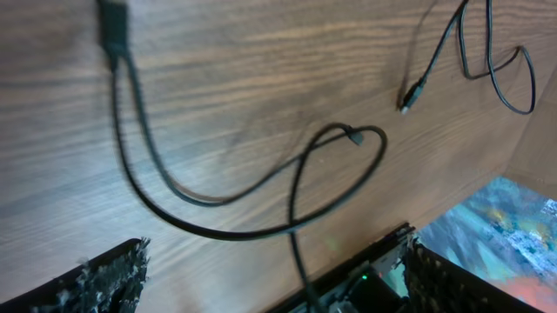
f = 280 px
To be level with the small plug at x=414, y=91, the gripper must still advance twenty-five centimetres.
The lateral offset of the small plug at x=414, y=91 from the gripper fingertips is fifteen centimetres to the right.
